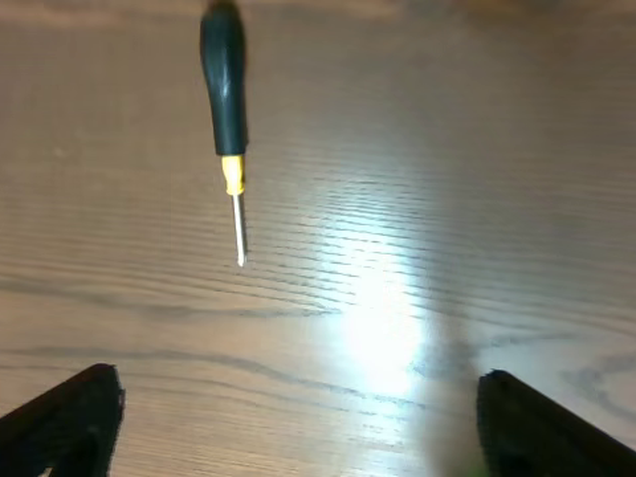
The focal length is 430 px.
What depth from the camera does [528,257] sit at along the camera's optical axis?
0.261m

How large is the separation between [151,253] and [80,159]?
0.259ft

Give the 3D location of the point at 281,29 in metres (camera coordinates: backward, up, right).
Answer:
(-0.234, 0.114, -0.020)

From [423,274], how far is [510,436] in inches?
7.71

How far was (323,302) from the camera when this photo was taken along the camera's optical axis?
0.295 m

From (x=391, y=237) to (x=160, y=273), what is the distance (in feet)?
0.543

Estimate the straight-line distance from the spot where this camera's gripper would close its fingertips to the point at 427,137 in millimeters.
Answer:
186

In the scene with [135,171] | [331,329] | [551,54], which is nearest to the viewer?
[551,54]

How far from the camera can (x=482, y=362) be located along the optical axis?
0.293m

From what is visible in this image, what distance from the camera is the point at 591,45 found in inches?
8.47

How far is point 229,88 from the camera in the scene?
9.14 inches

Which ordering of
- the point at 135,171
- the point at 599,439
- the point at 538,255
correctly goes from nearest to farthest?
the point at 599,439 → the point at 538,255 → the point at 135,171

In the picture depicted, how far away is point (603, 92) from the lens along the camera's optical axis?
0.729 feet

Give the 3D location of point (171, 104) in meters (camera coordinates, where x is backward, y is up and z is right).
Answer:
(-0.259, 0.082, -0.090)

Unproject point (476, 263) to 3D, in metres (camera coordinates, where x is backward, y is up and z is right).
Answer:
(-0.267, -0.015, 0.097)

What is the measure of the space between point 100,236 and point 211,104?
5.44 inches

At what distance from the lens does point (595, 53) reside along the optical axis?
21.6 centimetres

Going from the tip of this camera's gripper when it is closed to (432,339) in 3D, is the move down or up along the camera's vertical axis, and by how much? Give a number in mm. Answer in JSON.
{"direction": "down", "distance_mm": 34}

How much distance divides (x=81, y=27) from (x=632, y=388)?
0.412 m

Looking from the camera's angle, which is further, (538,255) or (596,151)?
(538,255)

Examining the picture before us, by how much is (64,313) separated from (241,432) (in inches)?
6.88

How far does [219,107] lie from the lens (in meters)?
0.237

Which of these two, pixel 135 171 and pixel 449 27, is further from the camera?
pixel 135 171

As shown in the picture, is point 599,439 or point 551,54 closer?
point 599,439

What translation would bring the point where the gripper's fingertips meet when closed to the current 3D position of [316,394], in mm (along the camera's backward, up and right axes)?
(-232, -85, 3)

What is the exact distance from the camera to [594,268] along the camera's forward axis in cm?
25.7

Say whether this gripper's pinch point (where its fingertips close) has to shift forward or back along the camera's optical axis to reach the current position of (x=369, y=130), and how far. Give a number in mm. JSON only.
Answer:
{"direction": "forward", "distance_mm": 152}
